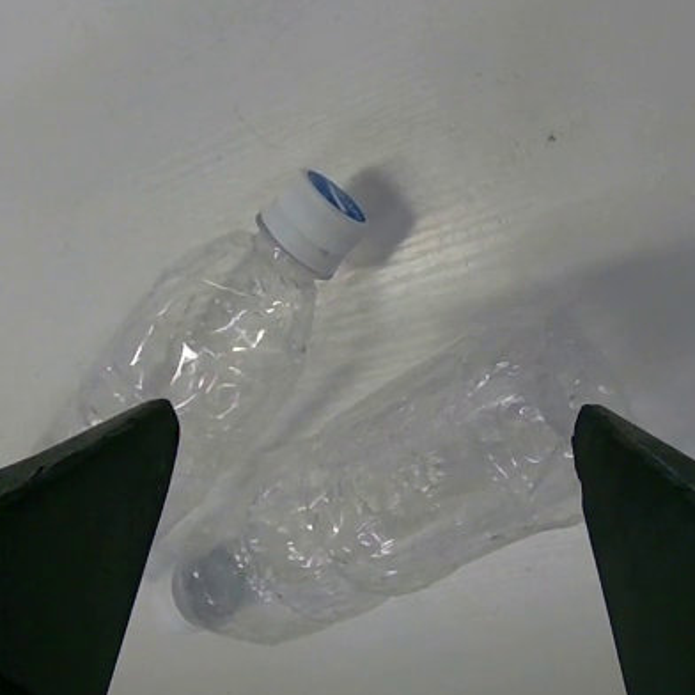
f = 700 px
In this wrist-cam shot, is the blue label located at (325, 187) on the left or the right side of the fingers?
left
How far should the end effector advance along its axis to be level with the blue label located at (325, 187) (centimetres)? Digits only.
9.9
